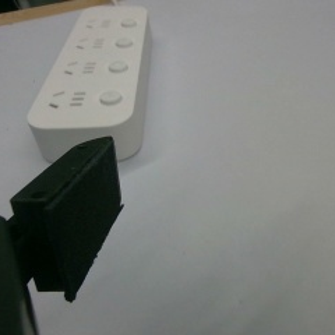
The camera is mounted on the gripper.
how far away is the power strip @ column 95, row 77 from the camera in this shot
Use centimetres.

23.7 centimetres

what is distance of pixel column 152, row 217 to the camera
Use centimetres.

18.5 centimetres

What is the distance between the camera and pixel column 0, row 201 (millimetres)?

204 millimetres

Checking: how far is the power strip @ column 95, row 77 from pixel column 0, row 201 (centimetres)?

10.6 centimetres

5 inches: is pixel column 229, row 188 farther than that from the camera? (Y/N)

Y

